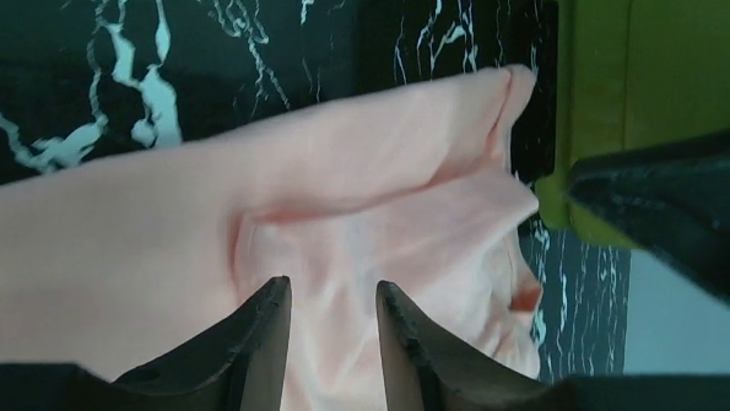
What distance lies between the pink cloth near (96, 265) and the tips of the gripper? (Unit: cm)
About 7.5 centimetres from the pink cloth.
